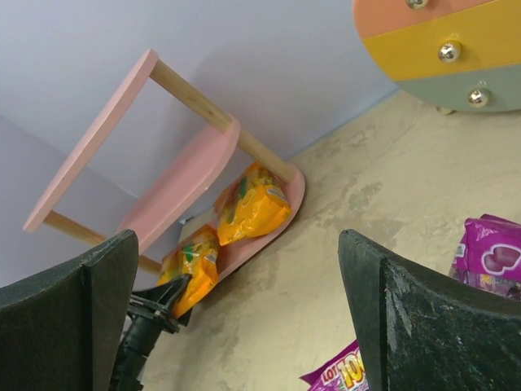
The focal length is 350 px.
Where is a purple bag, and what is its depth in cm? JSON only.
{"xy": [339, 375], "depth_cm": 36.8}
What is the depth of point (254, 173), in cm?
64.4
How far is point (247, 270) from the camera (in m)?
0.68
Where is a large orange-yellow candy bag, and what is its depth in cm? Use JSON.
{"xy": [251, 207], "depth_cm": 59.6}
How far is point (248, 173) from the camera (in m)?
0.65
